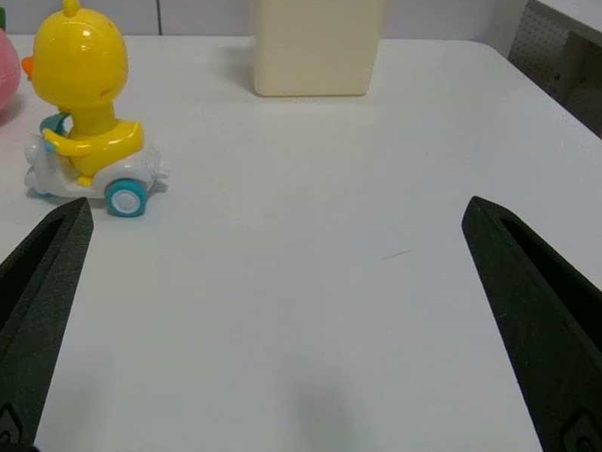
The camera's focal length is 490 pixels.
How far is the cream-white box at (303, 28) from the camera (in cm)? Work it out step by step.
Real span ≈ 11.2 cm
Opposite edges: (255, 28), (382, 28)
Span in pixels = 382 - 255 = 127 px
Distance from the camera = focal length · real span / span in pixels = 490 · 11.2 / 127 = 43.2 cm
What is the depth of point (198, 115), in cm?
43.0
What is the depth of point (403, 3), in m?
0.582
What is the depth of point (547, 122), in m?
0.421
